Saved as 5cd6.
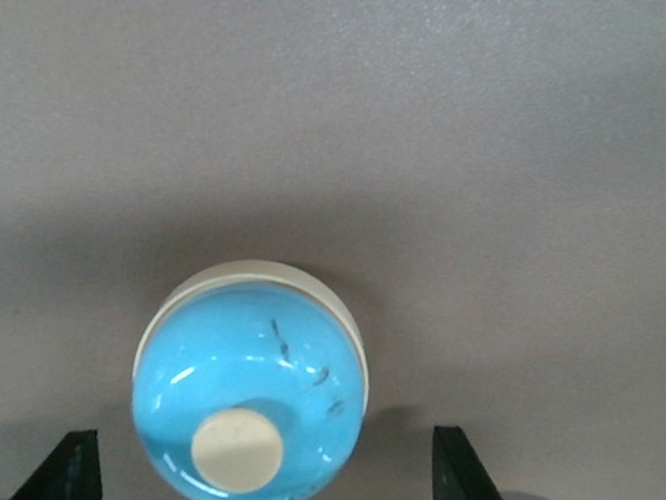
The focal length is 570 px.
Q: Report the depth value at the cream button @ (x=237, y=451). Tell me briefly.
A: Roughly 11.6 centimetres.
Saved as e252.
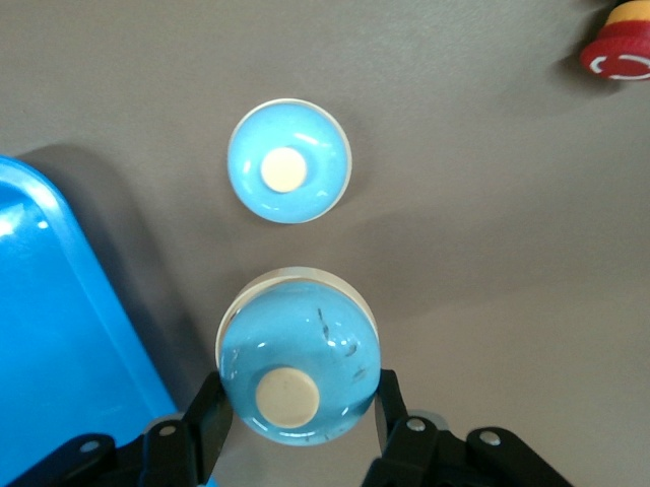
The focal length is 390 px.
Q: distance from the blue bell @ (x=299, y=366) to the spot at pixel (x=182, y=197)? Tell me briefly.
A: roughly 13.7 centimetres
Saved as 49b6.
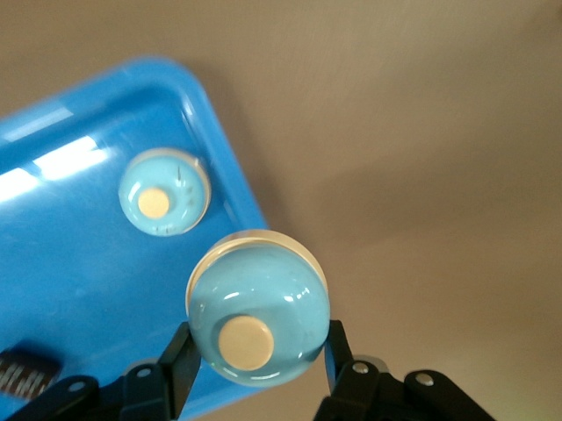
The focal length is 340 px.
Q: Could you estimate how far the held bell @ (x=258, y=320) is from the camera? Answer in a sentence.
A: I'd say 11.7 centimetres.
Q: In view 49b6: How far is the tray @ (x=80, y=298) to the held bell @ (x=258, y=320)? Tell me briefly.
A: approx 22.7 centimetres
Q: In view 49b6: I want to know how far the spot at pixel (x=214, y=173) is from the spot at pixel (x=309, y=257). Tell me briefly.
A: Roughly 13.8 centimetres.
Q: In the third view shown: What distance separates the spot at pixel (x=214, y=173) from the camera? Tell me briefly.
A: Depth: 25.0 centimetres.
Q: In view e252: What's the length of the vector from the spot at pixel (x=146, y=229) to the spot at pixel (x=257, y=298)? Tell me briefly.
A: Roughly 12.3 centimetres in a straight line.
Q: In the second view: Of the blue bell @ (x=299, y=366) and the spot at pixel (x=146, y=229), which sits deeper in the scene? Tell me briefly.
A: Looks like the spot at pixel (x=146, y=229).
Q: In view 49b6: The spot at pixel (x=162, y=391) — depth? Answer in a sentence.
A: That's 9.9 centimetres.
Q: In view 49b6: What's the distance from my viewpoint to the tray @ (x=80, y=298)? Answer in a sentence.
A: I'd say 27.6 centimetres.
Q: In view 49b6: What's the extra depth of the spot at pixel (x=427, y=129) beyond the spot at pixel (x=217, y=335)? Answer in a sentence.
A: Depth difference is 14.2 centimetres.
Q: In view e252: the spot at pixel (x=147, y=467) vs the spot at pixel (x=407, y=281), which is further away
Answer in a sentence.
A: The more distant is the spot at pixel (x=407, y=281).
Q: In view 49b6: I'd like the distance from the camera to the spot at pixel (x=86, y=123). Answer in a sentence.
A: It's 22.8 centimetres away.
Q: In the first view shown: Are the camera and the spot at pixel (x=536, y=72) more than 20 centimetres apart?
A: No.
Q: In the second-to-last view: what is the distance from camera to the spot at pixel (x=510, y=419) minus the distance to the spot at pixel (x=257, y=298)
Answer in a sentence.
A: I'd say 13.1 centimetres.
